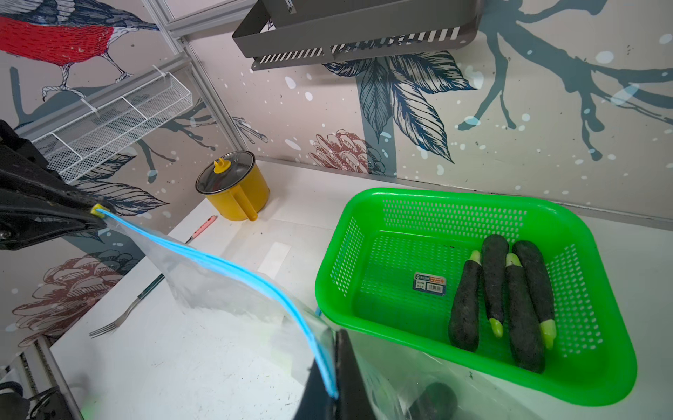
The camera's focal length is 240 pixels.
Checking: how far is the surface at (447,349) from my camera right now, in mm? The surface at (447,349) has a depth from the camera of 287 mm.
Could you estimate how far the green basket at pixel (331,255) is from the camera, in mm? The camera is separated from the green basket at pixel (331,255) by 420 mm.
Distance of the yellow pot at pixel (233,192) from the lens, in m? The yellow pot at pixel (233,192) has a depth from the camera of 0.59 m.
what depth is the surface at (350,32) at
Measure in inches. From the lens, the surface at (350,32) is about 13 in away.
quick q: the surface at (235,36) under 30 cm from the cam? No
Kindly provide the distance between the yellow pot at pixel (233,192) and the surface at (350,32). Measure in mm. The segment joining the yellow pot at pixel (233,192) and the surface at (350,32) has a length of 426 mm.
